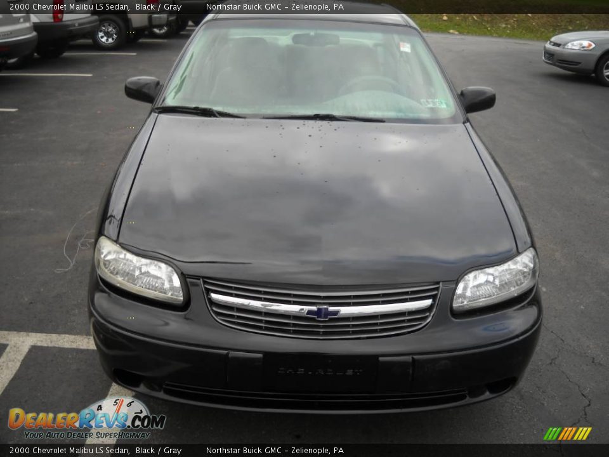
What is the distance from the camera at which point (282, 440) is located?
2775 mm

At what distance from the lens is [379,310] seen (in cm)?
240

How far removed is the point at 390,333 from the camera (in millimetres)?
2402

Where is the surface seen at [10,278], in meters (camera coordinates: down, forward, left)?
(0.32, 4.04, 1.84)

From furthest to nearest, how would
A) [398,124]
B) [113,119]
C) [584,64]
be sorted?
[584,64] > [113,119] > [398,124]

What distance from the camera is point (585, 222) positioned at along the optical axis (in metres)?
5.29

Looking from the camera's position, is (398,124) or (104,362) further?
(398,124)

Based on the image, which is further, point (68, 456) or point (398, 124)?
point (398, 124)

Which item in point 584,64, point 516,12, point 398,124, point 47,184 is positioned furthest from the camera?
point 516,12

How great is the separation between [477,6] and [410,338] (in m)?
25.0

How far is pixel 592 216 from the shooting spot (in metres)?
5.43

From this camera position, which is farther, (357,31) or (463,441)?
(357,31)

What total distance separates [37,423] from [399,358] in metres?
1.63

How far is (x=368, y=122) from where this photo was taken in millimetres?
3523

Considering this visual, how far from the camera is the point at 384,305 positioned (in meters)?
2.40

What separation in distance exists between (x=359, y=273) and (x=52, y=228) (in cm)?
316

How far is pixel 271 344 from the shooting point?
2.35 meters

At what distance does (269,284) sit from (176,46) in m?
13.1

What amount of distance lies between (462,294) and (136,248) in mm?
1281

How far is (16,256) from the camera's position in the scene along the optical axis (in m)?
4.35

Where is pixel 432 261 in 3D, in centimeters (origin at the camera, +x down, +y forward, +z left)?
(13, 248, -49)

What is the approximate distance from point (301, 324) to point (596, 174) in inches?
205

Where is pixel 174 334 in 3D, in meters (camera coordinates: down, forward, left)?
(0.39, 2.38, 0.48)
